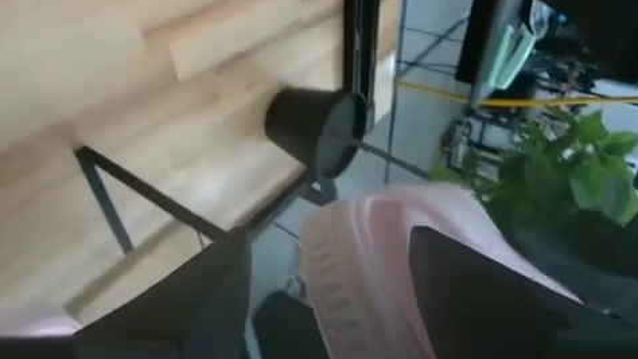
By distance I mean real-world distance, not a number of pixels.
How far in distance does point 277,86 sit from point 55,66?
296 mm

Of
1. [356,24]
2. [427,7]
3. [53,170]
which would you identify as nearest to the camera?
[53,170]

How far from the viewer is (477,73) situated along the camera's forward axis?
0.90 m

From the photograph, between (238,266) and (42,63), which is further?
(42,63)

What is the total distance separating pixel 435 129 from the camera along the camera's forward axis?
400.3 cm

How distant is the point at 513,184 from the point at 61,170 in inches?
16.10

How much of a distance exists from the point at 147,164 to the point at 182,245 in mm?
167

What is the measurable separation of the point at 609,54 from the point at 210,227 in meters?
0.36

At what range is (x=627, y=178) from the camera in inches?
15.64

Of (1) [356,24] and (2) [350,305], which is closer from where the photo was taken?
(2) [350,305]

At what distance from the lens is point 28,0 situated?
28.9 centimetres

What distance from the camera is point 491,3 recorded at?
0.82 m

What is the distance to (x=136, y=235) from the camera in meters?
0.46

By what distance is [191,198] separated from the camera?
1.685ft

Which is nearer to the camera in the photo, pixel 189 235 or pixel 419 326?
pixel 419 326

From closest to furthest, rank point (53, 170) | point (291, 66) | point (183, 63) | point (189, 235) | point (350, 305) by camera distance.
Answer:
point (350, 305), point (189, 235), point (53, 170), point (183, 63), point (291, 66)

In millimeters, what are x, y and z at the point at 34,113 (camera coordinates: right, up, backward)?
(-220, 51, -322)

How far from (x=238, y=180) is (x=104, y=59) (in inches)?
10.14

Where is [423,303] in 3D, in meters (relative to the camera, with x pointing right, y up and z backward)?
(0.023, -0.028, -0.100)

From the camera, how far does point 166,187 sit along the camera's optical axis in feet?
1.54

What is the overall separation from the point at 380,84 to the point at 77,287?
609mm

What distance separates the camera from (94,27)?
337 mm

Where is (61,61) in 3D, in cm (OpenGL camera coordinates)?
(-20.1, 9.2, -32.5)
